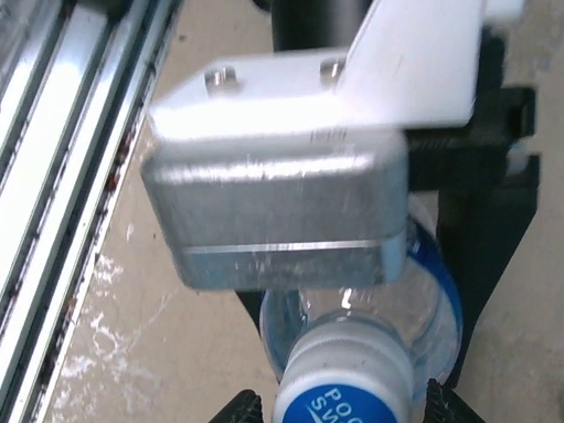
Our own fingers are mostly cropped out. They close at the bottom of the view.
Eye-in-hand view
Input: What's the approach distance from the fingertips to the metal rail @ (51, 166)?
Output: I'd say 0.218 meters.
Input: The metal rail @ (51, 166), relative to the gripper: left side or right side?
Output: Left!
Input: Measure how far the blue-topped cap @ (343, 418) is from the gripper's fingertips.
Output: Distance is 0.009 meters.
